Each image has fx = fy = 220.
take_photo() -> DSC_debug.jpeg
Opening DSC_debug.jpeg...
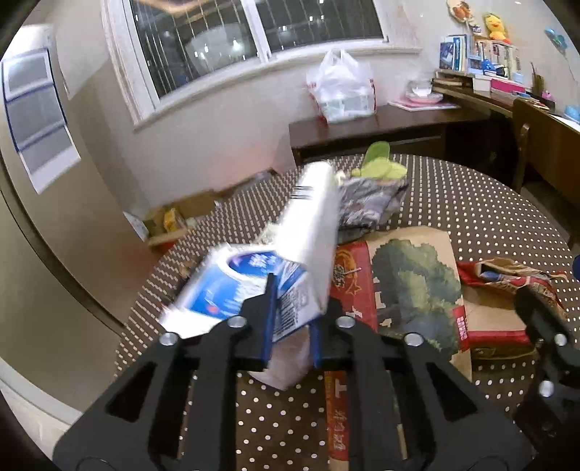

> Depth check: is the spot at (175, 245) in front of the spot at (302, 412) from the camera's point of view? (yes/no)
no
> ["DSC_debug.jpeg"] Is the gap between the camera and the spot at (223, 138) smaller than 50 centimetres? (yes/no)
no
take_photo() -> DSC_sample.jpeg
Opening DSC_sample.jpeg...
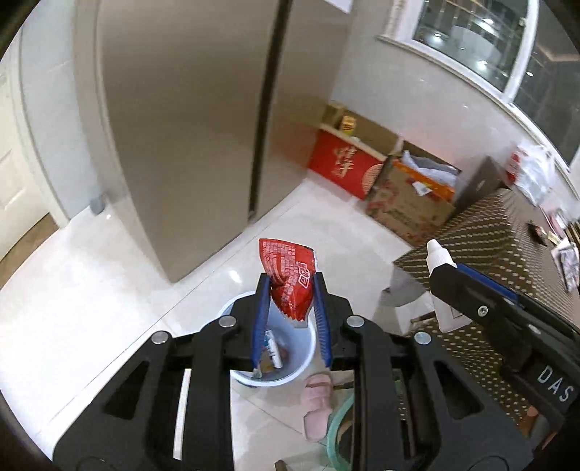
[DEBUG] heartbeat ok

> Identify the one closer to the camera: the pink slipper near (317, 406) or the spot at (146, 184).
the spot at (146, 184)
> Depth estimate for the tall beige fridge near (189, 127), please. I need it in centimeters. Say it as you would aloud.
forty-two centimetres
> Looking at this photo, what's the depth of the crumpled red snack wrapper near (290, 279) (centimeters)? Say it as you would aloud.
eleven centimetres
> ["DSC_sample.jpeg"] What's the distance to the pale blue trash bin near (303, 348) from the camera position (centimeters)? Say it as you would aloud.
fifty-one centimetres
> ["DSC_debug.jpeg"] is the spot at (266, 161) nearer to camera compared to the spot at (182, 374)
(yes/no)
no
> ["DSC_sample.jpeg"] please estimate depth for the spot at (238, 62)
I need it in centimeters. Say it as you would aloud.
forty centimetres
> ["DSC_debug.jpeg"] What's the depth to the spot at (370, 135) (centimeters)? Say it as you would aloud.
sixty-six centimetres
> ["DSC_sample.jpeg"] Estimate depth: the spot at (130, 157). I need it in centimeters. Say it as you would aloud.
thirty-four centimetres
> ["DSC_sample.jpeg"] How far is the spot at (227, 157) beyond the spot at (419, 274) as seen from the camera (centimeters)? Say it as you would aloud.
twenty-four centimetres
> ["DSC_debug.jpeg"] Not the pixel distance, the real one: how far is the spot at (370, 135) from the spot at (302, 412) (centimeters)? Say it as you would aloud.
seventy-four centimetres
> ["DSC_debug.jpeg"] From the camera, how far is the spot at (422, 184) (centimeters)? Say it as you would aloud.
twenty-seven centimetres
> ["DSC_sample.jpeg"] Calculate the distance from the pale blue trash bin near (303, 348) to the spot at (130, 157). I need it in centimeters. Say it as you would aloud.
fifty-nine centimetres
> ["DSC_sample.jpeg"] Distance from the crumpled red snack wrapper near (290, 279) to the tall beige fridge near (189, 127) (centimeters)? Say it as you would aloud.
forty-five centimetres
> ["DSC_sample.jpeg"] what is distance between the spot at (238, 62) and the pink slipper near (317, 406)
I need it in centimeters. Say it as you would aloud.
ninety-six centimetres
